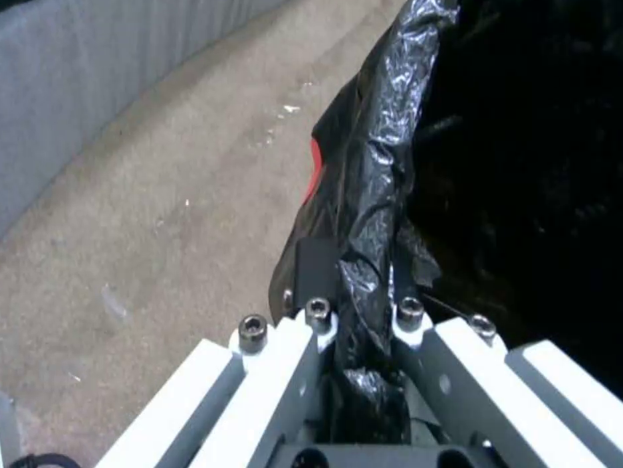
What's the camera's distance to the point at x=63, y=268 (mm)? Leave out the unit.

431

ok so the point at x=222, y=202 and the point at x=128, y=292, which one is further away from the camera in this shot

point at x=222, y=202

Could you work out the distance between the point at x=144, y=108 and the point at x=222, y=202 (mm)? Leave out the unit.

195

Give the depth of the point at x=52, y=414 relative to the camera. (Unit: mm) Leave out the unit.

359

